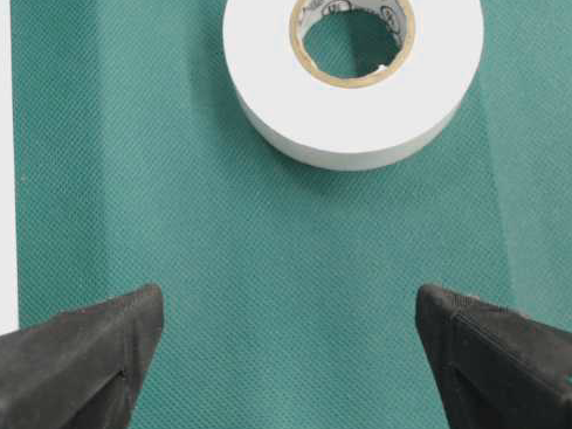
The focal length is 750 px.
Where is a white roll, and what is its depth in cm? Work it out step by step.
Pixel: (369, 122)
Endpoints: (234, 83), (470, 83)
Span in the image = 470 - 234 = 236 px
Actual span ~ 6.7 cm
Distance = focal length * actual span / span in the image = 750 * 6.7 / 236 = 21.3 cm
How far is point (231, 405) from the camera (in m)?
0.22
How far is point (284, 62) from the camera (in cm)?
21.6
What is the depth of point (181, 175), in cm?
23.2
